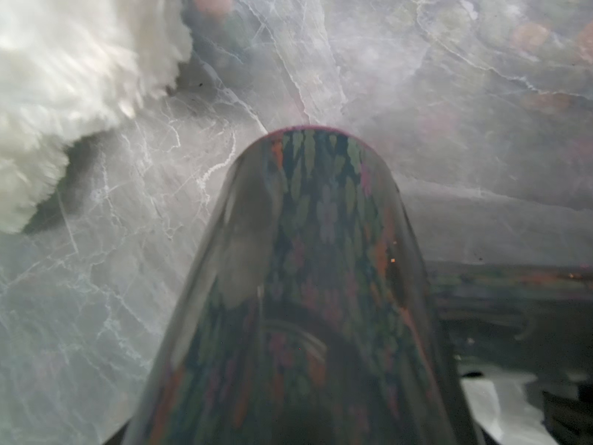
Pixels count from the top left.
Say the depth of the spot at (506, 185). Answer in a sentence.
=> The z-distance from the camera to the spot at (506, 185) is 5.5 in.
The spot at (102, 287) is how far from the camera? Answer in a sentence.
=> The range from the camera to the spot at (102, 287) is 5.8 in.
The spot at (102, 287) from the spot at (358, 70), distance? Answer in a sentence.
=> The spot at (102, 287) and the spot at (358, 70) sit about 8.2 in from each other.
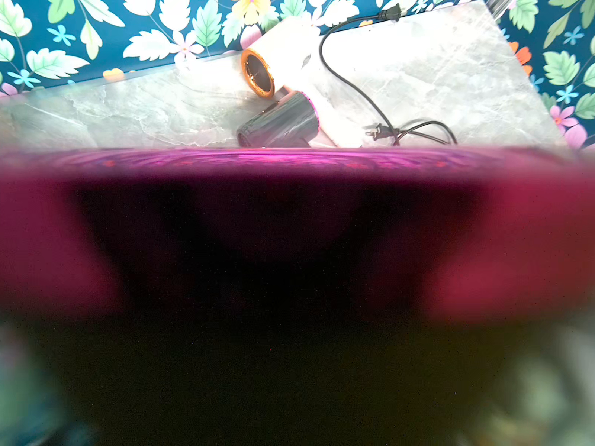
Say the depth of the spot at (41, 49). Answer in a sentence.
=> The z-distance from the camera to the spot at (41, 49) is 13.2 in.
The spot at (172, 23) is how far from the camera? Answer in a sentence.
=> The range from the camera to the spot at (172, 23) is 15.1 in.
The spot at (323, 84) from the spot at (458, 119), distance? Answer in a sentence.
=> The spot at (323, 84) and the spot at (458, 119) sit about 10.9 in from each other.
